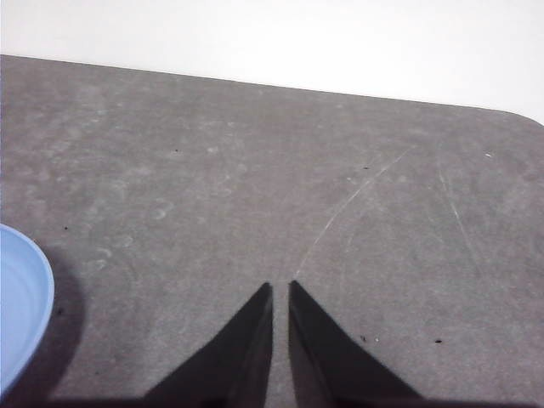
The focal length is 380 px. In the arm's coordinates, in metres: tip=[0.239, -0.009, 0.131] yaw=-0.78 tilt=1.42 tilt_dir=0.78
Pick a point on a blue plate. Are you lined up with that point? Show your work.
Blue plate: pixel (27, 289)
Going straight down, the gripper lands: below the image
Error right in the image ≈ -0.154 m
Error up in the image ≈ 0.093 m
Image right, in the arm's axes = (cos(yaw), sin(yaw)) = (cos(-0.78), sin(-0.78)) = (0.711, -0.703)
Image up, in the arm's axes = (-sin(yaw), cos(yaw)) = (0.703, 0.711)
Move = error right * image right + error up * image up = -0.154 * (0.711, -0.703) + 0.093 * (0.703, 0.711) = (-0.044, 0.174) m
New position = tip + move = (0.239, -0.009) + (-0.044, 0.174) = (0.195, 0.165) m
Distance to move = sqrt((-0.044)^2 + 0.174^2) = 0.179 m
Lined up (within 0.02 m)? 0.179 >= 0.02, so no
